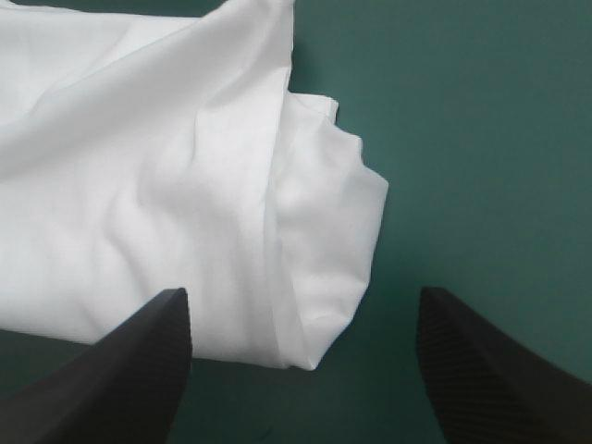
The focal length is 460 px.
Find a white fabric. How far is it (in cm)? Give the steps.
Position in the image: (104, 222)
Opposite edges: (193, 18), (193, 335)
Size in pixels = 335 - 18 = 317 px
True size ~ 14.1 cm
Distance from the camera = focal length * true size / size in pixels = 460 * 14.1 / 317 = 20.5 cm
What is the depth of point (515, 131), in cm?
20.5
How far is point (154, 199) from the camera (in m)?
0.211
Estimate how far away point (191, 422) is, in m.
0.212
